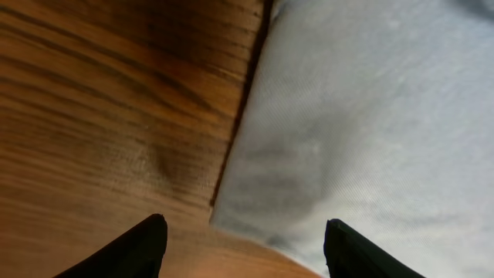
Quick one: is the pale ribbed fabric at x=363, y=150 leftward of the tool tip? No
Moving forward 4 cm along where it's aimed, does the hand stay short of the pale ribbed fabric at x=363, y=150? No
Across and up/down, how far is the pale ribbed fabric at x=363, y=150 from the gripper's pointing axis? Right by 4.9 cm, up by 2.2 cm
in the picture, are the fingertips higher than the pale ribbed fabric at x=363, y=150 No
